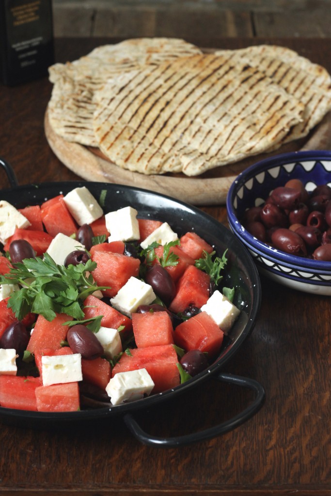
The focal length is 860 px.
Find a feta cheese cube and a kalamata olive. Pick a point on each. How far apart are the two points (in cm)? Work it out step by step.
Feta cheese cube: at (129, 386), depth ~ 54.2 cm
Kalamata olive: at (161, 283), depth ~ 62.1 cm
Offset in the image plane ~ 6.5 cm
Depth offset = 62.1 - 54.2 = 7.9 cm
Distance = sqrt(offset in the image plane**2 + depth offset**2) = sqrt(6.5**2 + 7.9**2) = 10.2 cm
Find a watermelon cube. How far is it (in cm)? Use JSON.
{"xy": [152, 365], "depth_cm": 56.3}
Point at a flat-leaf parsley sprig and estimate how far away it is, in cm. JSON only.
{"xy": [165, 255], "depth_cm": 64.4}
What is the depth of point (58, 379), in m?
0.54
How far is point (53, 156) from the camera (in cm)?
85.4
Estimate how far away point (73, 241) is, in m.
0.65
